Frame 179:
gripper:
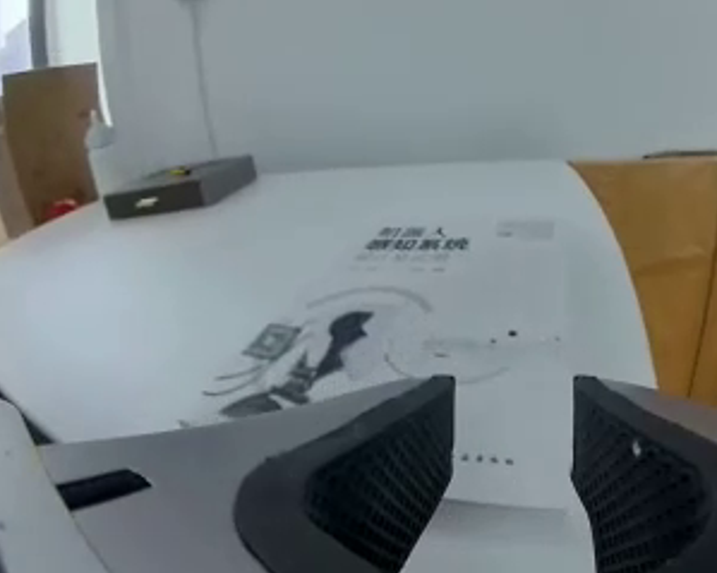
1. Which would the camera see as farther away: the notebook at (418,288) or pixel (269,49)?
Pixel (269,49).
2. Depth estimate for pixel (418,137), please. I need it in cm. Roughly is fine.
75 centimeters.
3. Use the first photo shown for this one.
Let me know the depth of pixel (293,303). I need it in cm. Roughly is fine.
29 centimeters.
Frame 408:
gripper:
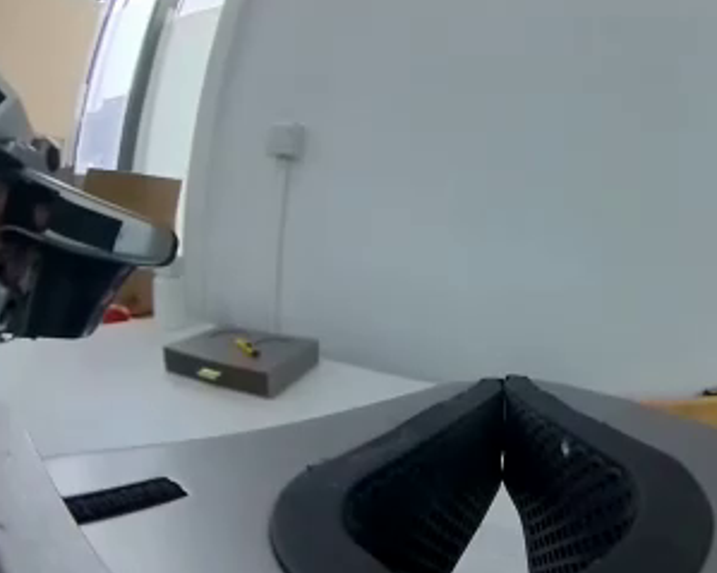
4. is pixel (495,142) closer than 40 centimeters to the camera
No.
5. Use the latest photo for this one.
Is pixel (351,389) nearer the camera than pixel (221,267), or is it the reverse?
Pixel (351,389).
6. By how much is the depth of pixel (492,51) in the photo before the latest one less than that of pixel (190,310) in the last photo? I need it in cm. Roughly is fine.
58 centimeters.
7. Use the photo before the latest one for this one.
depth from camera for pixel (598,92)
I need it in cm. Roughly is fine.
56 centimeters.
